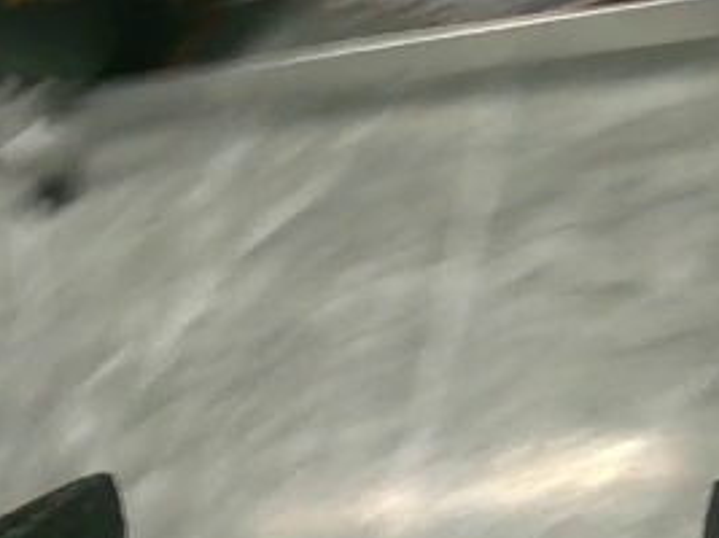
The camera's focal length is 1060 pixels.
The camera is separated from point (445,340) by 0.334 meters.
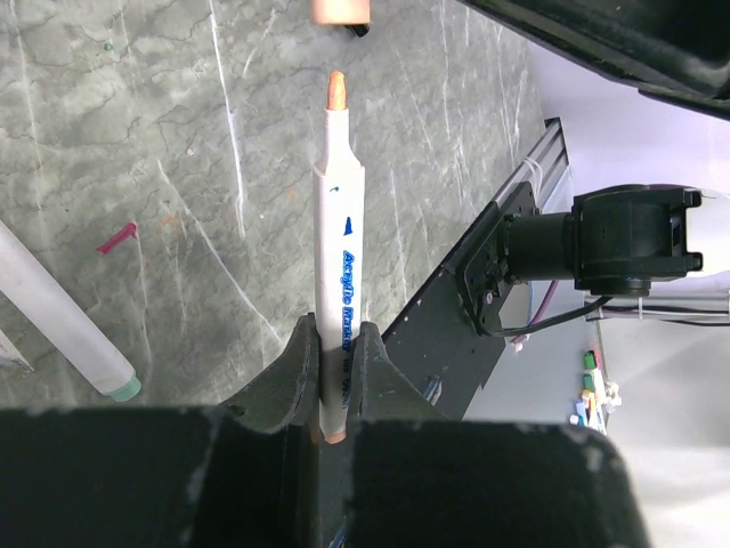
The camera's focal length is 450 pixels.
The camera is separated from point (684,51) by 0.072 meters.
